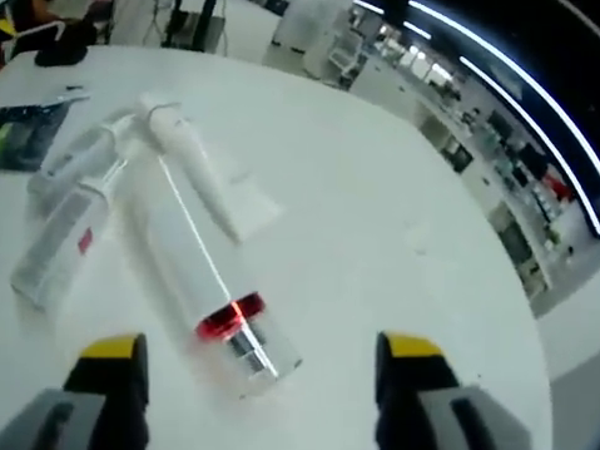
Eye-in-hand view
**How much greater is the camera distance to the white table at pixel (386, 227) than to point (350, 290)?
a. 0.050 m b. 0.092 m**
b

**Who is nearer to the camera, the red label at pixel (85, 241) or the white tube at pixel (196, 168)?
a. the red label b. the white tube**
a

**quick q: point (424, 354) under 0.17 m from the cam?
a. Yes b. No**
a

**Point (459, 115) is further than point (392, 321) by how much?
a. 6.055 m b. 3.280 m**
b

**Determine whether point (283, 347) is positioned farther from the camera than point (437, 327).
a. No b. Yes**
a

